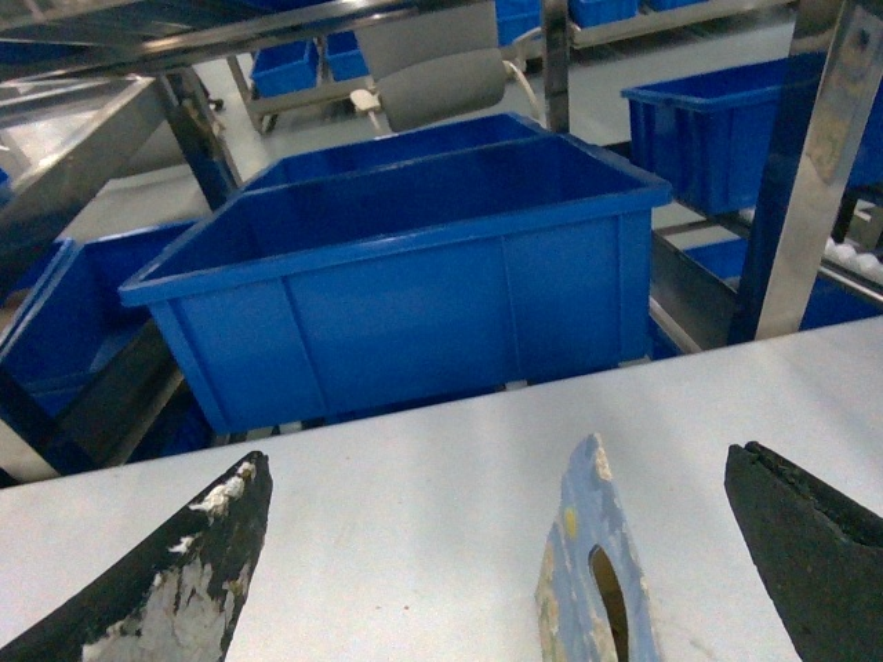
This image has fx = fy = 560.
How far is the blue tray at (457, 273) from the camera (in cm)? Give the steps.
Physical size ≈ 42.8 cm
Endpoints: (162, 329), (649, 238)
Apparent size = √((649 - 162)² + (329 - 238)²) = 495 px
Depth = focal length × physical size / apparent size = 560 × 42.8 / 495 = 48.4 cm
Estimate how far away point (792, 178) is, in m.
0.370
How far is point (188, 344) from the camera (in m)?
0.484
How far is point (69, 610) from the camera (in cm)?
6.2
